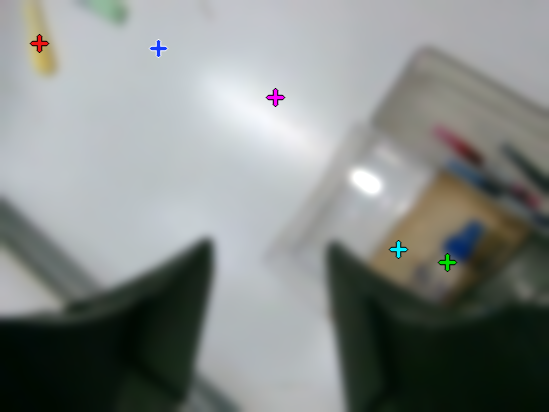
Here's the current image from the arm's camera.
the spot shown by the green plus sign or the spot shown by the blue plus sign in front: spot shown by the green plus sign
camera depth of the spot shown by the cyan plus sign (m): 0.34
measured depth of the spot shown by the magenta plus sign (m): 0.38
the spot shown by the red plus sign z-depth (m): 0.46
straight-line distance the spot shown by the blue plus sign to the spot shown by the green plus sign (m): 0.41
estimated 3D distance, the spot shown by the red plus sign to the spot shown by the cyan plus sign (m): 0.55
